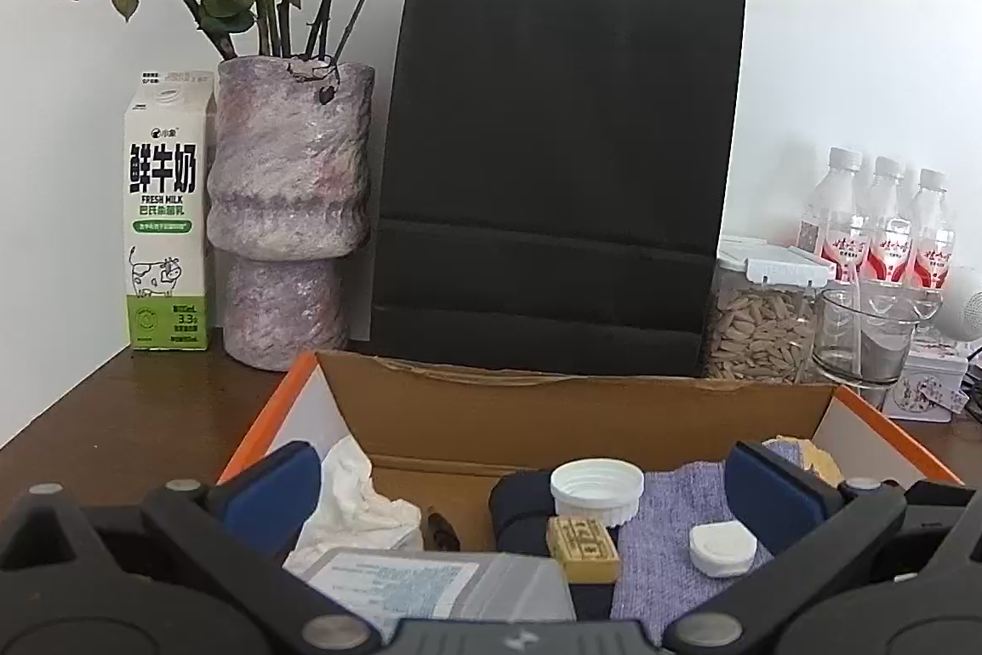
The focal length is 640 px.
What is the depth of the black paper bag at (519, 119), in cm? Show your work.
True span ≈ 24.9 cm
Opposite edges: (390, 105), (729, 144)
Apparent span = √((729 - 390)² + (144 - 105)²) = 341 px
Distance = focal length × true span / apparent span = 640 × 24.9 / 341 = 46.7 cm
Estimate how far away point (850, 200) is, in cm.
54.4
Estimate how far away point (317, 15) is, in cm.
40.5
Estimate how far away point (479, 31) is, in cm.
43.3
